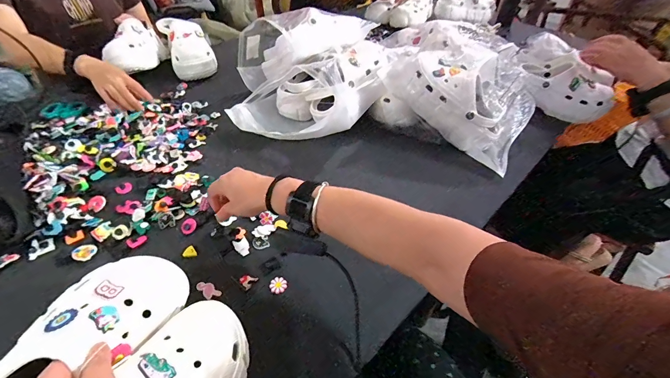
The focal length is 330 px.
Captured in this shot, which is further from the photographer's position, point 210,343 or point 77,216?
point 77,216

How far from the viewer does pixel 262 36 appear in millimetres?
819

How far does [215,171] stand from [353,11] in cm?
90.0

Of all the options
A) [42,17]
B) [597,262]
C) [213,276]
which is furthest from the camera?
[597,262]

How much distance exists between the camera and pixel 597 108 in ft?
2.619

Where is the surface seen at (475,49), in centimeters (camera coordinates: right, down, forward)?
(29.9, -29.5, 69.3)

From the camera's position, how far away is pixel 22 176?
552mm

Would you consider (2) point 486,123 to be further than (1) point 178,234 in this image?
Yes

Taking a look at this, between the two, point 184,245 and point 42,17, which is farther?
point 42,17

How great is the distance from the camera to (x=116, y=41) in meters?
0.781

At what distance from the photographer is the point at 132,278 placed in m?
0.361

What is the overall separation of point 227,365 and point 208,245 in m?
0.219

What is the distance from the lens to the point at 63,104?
0.736 metres

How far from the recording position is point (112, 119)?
0.698m

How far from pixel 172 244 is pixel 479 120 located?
0.605 meters

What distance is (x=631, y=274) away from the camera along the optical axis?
4.931ft

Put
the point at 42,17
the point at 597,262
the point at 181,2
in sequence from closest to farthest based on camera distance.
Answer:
1. the point at 42,17
2. the point at 597,262
3. the point at 181,2

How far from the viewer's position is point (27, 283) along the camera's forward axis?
17.50 inches

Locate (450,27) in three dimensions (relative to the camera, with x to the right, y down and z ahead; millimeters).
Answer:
(322, -450, 909)

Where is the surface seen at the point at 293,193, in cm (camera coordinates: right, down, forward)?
(-5.3, 0.5, 41.5)

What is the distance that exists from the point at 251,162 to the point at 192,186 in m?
0.130

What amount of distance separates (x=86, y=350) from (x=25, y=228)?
0.335 meters

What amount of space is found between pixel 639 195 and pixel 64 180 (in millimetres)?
1322
